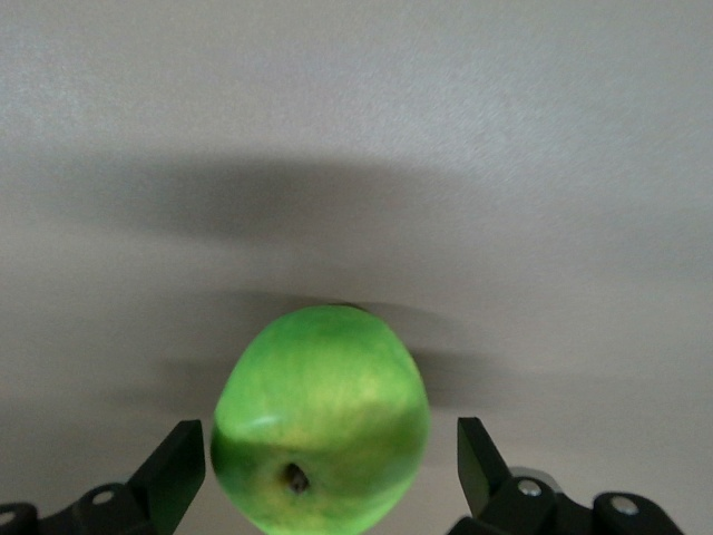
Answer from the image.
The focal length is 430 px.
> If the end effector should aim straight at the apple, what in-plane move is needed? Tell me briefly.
Adjust 0.0 cm to the left and 1.9 cm up.
